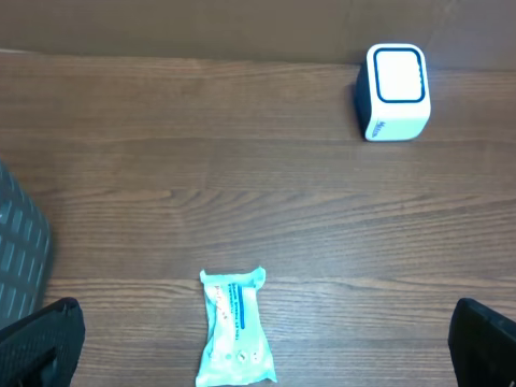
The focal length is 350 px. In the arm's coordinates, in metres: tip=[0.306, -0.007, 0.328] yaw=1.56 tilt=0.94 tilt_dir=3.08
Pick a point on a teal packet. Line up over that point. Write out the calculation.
Teal packet: at (235, 364)
Spot straight below the gripper: (235, 360)
Gap right in the picture ≈ 0.000 m
Gap up in the picture ≈ -0.004 m
Picture right, in the arm's axes = (cos(yaw), sin(yaw)) = (cos(1.56), sin(1.56)) = (0.011, 1.000)
Picture up, in the arm's axes = (-sin(yaw), cos(yaw)) = (-1.000, 0.011)
Move = gap right × picture right + gap up × picture up = 0.000 × (0.011, 1.000) + (-0.004) × (-1.000, 0.011) = (0.004, 0.000) m
New position = tip + move = (0.306, -0.007) + (0.004, 0.000) = (0.310, -0.007) m
Length of the move = √(0.004² + 0.000²) = 0.004 m
Lined up already (within 0.02 m)? 0.004 < 0.02, so yes
